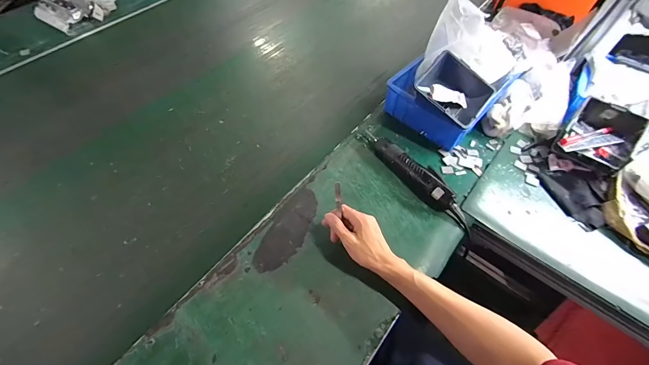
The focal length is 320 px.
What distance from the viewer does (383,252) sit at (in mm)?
508

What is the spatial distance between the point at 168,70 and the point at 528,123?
1.05 metres

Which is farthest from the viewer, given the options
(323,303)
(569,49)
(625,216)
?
(569,49)

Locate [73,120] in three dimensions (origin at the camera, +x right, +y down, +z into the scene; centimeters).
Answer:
(-71.6, -17.7, 91.1)

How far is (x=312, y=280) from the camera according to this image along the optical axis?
53.1 cm

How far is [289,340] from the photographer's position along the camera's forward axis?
1.569 ft

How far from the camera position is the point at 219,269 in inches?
21.01

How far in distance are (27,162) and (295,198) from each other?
2.547 ft

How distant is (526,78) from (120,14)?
1.11 m

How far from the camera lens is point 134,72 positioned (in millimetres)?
979

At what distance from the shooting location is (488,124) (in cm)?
71.4

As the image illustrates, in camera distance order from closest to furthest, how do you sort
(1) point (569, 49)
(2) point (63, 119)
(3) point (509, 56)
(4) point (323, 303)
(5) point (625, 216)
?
(4) point (323, 303), (5) point (625, 216), (3) point (509, 56), (1) point (569, 49), (2) point (63, 119)

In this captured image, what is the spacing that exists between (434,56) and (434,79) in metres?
0.05

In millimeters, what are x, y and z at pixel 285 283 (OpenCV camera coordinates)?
(-64, 166, 527)

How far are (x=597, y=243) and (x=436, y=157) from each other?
31.9 cm

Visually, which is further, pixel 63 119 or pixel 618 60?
pixel 63 119

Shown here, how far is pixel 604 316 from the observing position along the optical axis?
1.750 feet

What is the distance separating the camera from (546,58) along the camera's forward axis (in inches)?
29.23

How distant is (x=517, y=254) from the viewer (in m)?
0.58

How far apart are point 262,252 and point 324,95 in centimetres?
42.7

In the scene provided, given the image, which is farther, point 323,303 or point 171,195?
point 171,195

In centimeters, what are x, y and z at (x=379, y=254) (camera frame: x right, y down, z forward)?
(8.7, 11.5, 50.4)

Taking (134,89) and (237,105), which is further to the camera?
(134,89)
